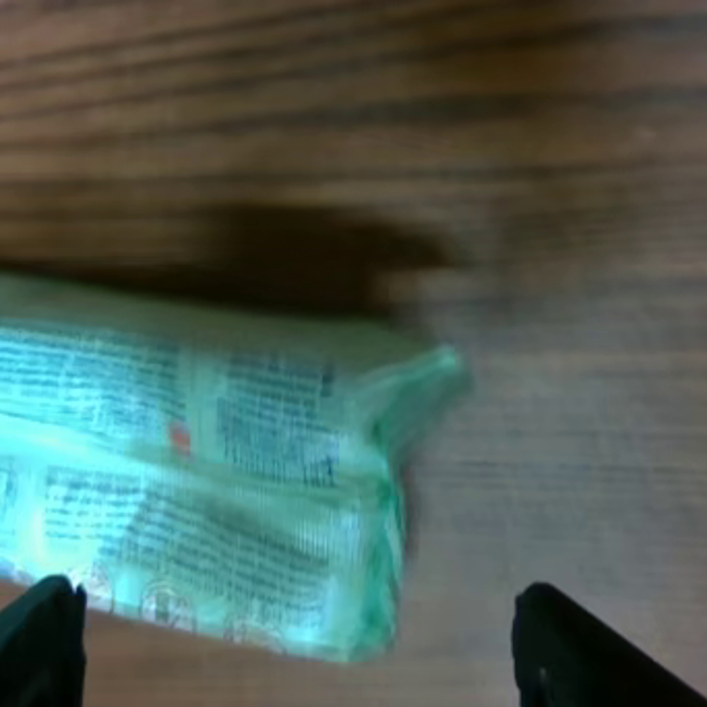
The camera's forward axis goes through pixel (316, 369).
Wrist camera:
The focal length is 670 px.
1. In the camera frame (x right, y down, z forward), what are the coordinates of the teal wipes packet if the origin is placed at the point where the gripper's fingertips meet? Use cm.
(-3.0, -2.1, 2.6)
